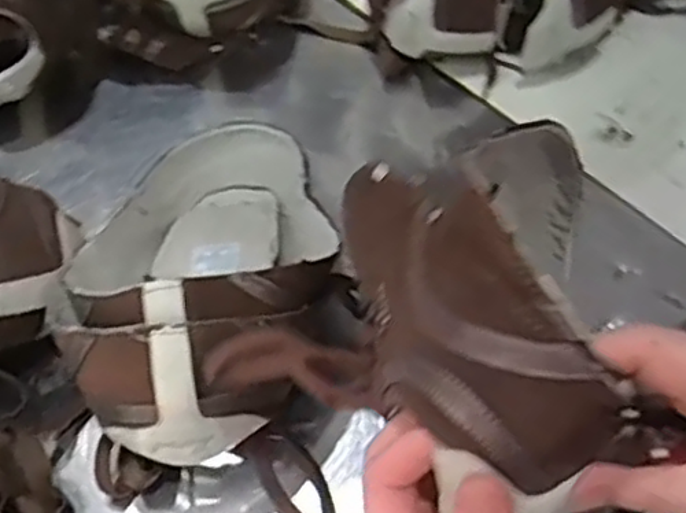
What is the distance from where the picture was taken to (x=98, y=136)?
731 millimetres

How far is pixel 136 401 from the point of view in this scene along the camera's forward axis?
43.4 centimetres

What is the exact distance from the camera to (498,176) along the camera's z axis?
50.3 centimetres

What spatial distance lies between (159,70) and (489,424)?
56.1 centimetres

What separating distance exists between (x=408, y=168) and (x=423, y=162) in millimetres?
21

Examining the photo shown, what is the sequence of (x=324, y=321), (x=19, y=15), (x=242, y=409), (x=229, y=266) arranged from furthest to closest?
(x=19, y=15), (x=324, y=321), (x=229, y=266), (x=242, y=409)

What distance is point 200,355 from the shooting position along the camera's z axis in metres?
0.435

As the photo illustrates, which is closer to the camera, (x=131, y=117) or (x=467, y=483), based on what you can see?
(x=467, y=483)

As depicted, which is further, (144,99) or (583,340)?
(144,99)

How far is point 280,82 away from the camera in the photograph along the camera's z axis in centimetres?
76.5

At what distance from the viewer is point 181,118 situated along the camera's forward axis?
74.2 cm

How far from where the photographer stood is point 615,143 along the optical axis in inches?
25.82

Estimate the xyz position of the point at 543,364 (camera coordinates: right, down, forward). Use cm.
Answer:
(6.9, 3.7, 29.1)

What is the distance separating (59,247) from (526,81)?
41.1cm

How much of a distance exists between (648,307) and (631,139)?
16.5cm

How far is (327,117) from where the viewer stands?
28.90 inches

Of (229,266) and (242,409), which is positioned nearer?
(242,409)

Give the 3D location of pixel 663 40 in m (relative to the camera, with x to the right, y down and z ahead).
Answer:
(0.288, -0.194, 0.755)

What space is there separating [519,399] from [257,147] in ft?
1.198

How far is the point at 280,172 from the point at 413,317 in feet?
0.949

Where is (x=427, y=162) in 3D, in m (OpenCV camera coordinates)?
(0.070, -0.078, 0.696)

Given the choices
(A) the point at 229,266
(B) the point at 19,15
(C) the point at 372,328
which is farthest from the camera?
(B) the point at 19,15

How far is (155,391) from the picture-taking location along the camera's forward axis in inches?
17.00
